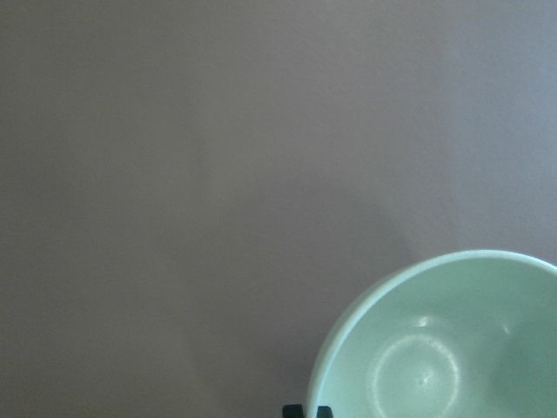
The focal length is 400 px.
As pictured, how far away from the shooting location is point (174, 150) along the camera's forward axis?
0.215 meters

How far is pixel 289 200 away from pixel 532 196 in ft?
0.497

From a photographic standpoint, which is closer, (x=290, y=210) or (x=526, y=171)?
(x=290, y=210)

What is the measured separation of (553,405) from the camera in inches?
7.26

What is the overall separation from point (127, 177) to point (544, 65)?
0.260m

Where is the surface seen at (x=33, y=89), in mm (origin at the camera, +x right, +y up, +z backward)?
(-124, 62, -204)

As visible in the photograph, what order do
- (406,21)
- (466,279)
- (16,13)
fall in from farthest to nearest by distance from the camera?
1. (406,21)
2. (16,13)
3. (466,279)

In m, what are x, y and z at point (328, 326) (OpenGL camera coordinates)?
(0.027, -0.064, -0.224)

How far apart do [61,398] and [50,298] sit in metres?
0.050

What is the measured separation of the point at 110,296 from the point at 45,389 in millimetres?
54

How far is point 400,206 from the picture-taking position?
0.768 feet

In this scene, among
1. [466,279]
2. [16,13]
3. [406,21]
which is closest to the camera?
[466,279]

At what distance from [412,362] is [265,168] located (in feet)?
0.411

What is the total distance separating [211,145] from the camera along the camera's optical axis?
0.218m

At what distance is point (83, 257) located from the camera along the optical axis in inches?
8.07

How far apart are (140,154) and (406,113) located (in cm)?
15.1

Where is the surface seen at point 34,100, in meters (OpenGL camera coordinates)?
(-0.124, 0.056, -0.204)

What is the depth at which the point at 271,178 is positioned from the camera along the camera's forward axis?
0.222 meters

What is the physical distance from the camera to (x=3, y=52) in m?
0.202

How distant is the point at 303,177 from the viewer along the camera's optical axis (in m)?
0.225

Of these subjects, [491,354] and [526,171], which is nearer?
[491,354]

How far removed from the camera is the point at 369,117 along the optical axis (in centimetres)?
23.3

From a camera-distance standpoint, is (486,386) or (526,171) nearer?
(486,386)
